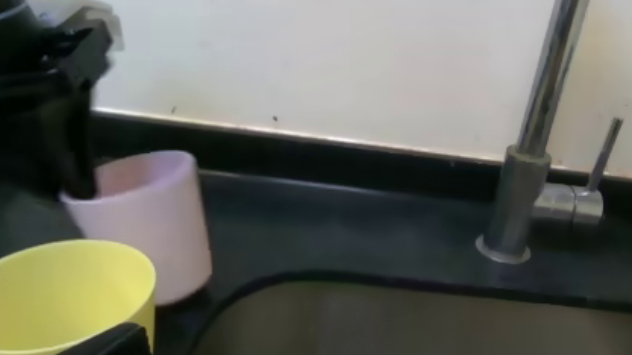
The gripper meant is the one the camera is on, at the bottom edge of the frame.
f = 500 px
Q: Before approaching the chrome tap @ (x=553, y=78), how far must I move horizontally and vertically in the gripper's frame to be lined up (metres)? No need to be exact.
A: Right 0.12 metres and down 0.03 metres.
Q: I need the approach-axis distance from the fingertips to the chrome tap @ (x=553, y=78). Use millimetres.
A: Roughly 295 millimetres.
